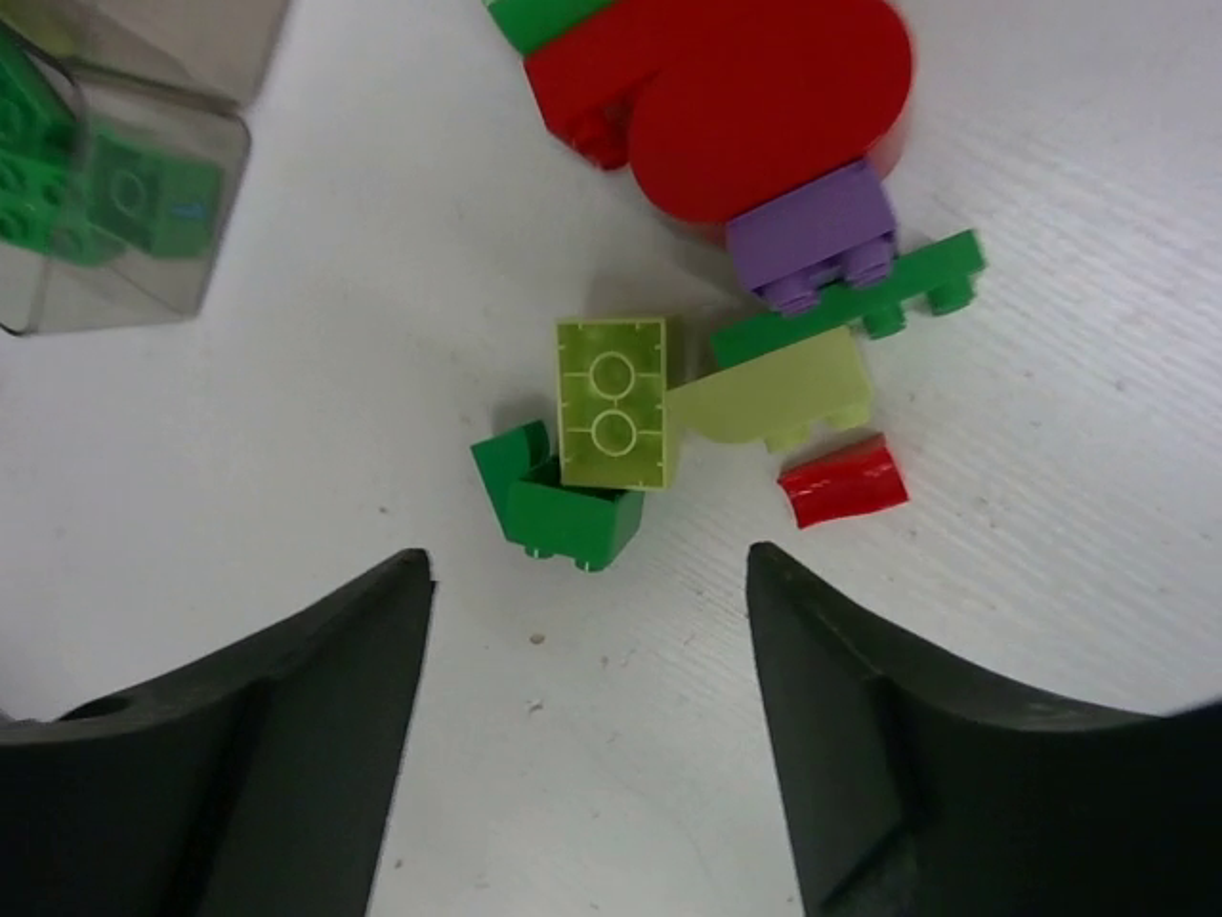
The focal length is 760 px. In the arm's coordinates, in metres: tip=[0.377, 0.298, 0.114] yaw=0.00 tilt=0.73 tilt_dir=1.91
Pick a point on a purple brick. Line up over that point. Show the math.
Purple brick: pixel (812, 247)
Where the gripper would land: (662, 490)
Error right in the picture ≈ 0.040 m
Error up in the picture ≈ 0.060 m
Picture right, in the arm's axes = (cos(yaw), sin(yaw)) = (cos(0.00), sin(0.00)) = (1.000, 0.000)
Picture up, in the arm's axes = (-sin(yaw), cos(yaw)) = (0.000, 1.000)
Move = error right × picture right + error up × picture up = 0.040 × (1.000, 0.000) + 0.060 × (0.000, 1.000) = (0.040, 0.060) m
Target = tip + move = (0.377, 0.298) + (0.040, 0.060) = (0.417, 0.358) m
Length of the move = √(0.040² + 0.060²) = 0.072 m
Lined up before the move (within 0.02 m)? 0.072 ≥ 0.02, so no
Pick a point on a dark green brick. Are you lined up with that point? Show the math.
Dark green brick: pixel (556, 501)
Where the gripper would land: (662, 490)
Error right in the picture ≈ -0.028 m
Error up in the picture ≈ -0.003 m
Picture right, in the arm's axes = (cos(yaw), sin(yaw)) = (cos(0.00), sin(0.00)) = (1.000, 0.000)
Picture up, in the arm's axes = (-sin(yaw), cos(yaw)) = (0.000, 1.000)
Move = error right × picture right + error up × picture up = -0.028 × (1.000, 0.000) + (-0.003) × (0.000, 1.000) = (-0.028, -0.003) m
Target = tip + move = (0.377, 0.298) + (-0.028, -0.003) = (0.349, 0.295) m
Length of the move = √((-0.028)² + (-0.003)²) = 0.028 m
Lined up (within 0.02 m)? 0.028 ≥ 0.02, so no
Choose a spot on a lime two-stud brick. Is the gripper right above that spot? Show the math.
Lime two-stud brick: pixel (611, 402)
Where the gripper would land: (662, 490)
Error right in the picture ≈ -0.015 m
Error up in the picture ≈ 0.024 m
Picture right, in the arm's axes = (cos(yaw), sin(yaw)) = (cos(0.00), sin(0.00)) = (1.000, 0.000)
Picture up, in the arm's axes = (-sin(yaw), cos(yaw)) = (0.000, 1.000)
Move = error right × picture right + error up × picture up = -0.015 × (1.000, 0.000) + 0.024 × (0.000, 1.000) = (-0.015, 0.024) m
Target = tip + move = (0.377, 0.298) + (-0.015, 0.024) = (0.362, 0.322) m
Length of the move = √((-0.015)² + 0.024²) = 0.028 m
Lined up (within 0.02 m)? 0.028 ≥ 0.02, so no
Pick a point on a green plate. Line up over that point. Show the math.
Green plate: pixel (850, 308)
Where the gripper would land: (662, 490)
Error right in the picture ≈ 0.048 m
Error up in the picture ≈ 0.048 m
Picture right, in the arm's axes = (cos(yaw), sin(yaw)) = (cos(0.00), sin(0.00)) = (1.000, 0.000)
Picture up, in the arm's axes = (-sin(yaw), cos(yaw)) = (0.000, 1.000)
Move = error right × picture right + error up × picture up = 0.048 × (1.000, 0.000) + 0.048 × (0.000, 1.000) = (0.048, 0.048) m
Target = tip + move = (0.377, 0.298) + (0.048, 0.048) = (0.425, 0.346) m
Length of the move = √(0.048² + 0.048²) = 0.068 m
Lined up before the move (within 0.02 m)? 0.068 ≥ 0.02, so no
